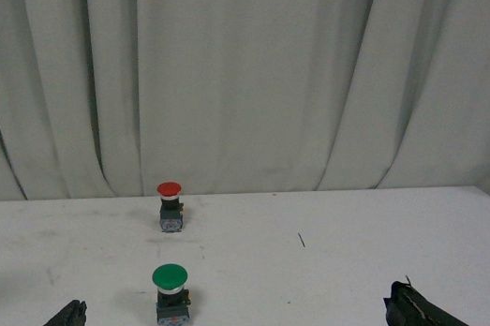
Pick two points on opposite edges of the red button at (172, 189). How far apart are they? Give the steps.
True size ≈ 3.7 cm
Edges: (157, 189), (181, 189)
Size in the image = 181 - 157 = 24 px
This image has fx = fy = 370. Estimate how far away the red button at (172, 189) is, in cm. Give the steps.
Distance = focal length * true size / size in the image = 370 * 3.7 / 24 = 57.0 cm
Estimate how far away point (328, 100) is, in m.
0.603
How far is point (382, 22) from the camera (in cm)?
52.4
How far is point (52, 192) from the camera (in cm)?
70.5
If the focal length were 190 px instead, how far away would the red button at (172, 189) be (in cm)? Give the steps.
Distance = focal length * true size / size in the image = 190 * 3.7 / 24 = 29.3 cm
